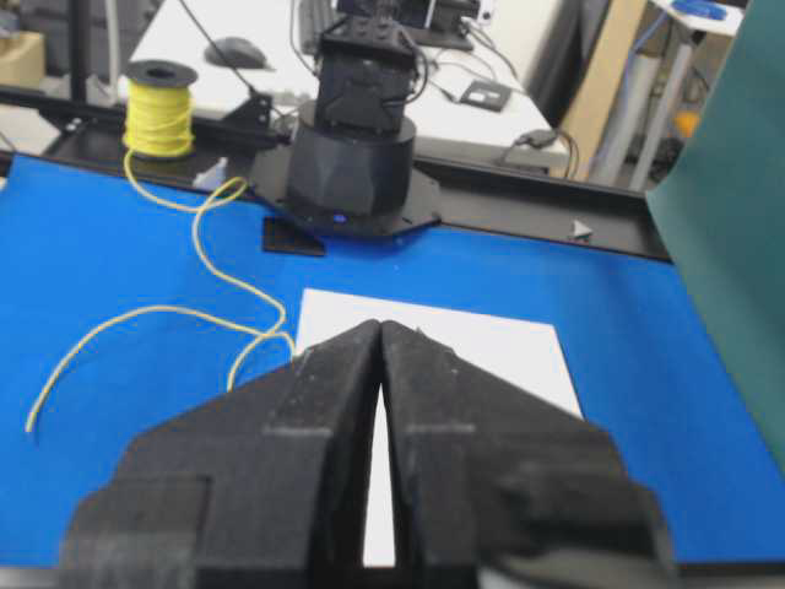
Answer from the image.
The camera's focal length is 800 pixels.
I'm about to grab the yellow solder spool. How wide is it?
[A] 0.07 m
[B] 0.13 m

A

How far away does the yellow solder spool sit from the point where this was shot?
[A] 0.42 m
[B] 0.11 m
[C] 0.83 m
[D] 0.22 m

C

How long does the yellow solder spool measure from end to end?
[A] 0.18 m
[B] 0.06 m
[C] 0.11 m
[D] 0.04 m

C

